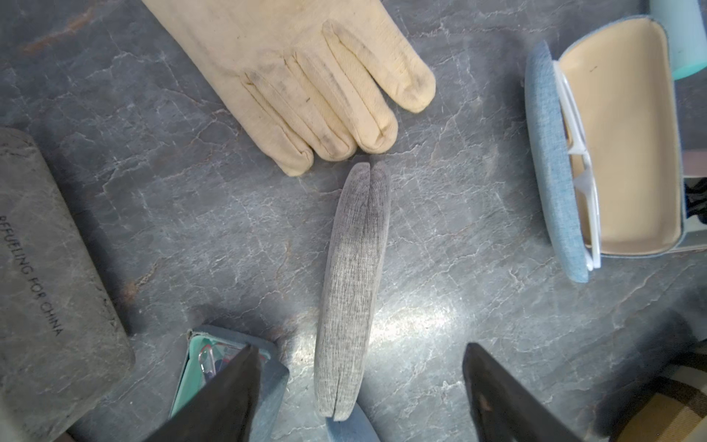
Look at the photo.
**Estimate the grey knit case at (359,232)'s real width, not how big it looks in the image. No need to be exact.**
From the image, the width of the grey knit case at (359,232) is estimated at 3 centimeters.

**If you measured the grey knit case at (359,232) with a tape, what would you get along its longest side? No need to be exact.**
Measured end to end, the grey knit case at (359,232) is approximately 15 centimeters.

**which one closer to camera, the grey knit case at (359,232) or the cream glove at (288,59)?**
Comparing how far the grey knit case at (359,232) and the cream glove at (288,59) are from the camera, the nearer is the grey knit case.

